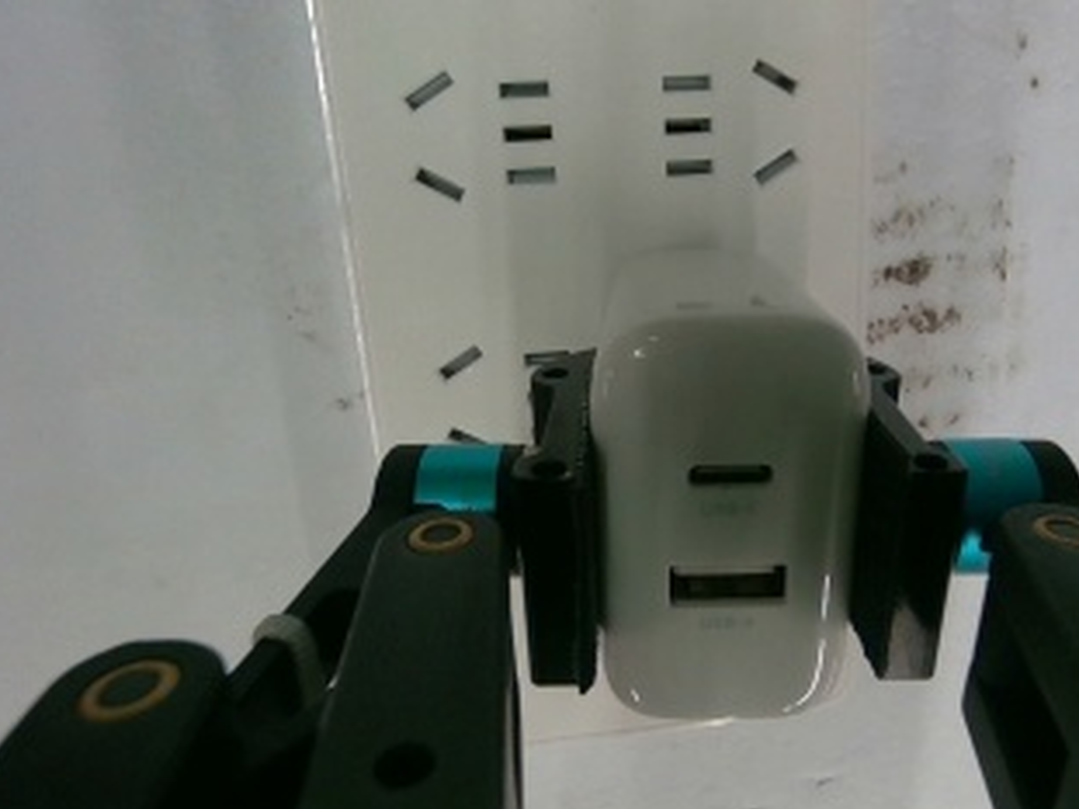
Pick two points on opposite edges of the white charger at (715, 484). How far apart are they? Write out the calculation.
Actual size ≈ 3.1 cm
Edges: (601, 484), (858, 484)
Size in the image = 858 − 601 = 257 px
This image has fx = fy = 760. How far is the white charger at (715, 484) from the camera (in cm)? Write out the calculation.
Distance from the camera = focal length × actual size / size in the image = 760 × 3.1 / 257 = 9.2 cm
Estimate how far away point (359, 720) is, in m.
0.05
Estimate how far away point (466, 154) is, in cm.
11.6
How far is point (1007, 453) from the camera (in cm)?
9.0
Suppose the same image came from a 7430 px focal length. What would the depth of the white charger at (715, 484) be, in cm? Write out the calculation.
Distance from the camera = focal length × actual size / size in the image = 7430 × 3.1 / 257 = 89.6 cm
